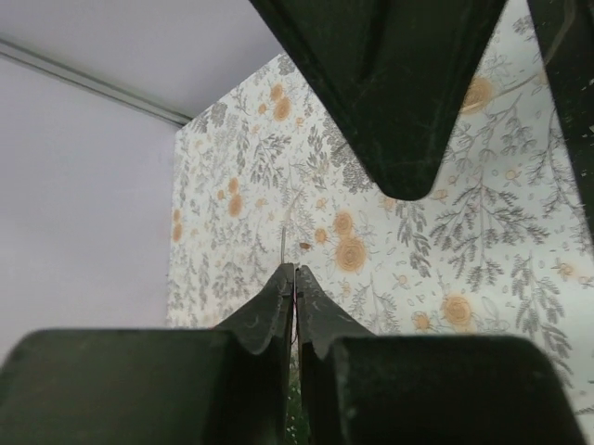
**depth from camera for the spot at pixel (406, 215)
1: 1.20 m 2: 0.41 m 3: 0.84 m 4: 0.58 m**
2

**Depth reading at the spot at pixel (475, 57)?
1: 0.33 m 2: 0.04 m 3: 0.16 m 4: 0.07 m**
4

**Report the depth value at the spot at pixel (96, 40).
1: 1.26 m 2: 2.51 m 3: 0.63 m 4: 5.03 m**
3

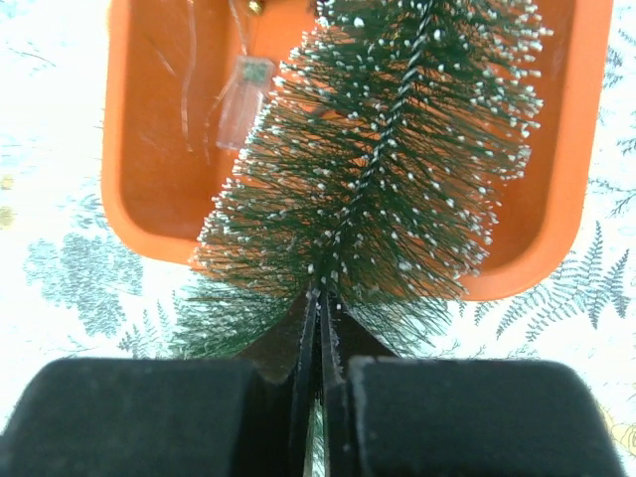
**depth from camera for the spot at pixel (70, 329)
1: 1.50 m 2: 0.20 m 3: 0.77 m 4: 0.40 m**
4

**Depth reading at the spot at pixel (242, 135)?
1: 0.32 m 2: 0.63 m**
1

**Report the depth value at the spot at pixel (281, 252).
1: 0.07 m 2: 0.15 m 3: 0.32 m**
2

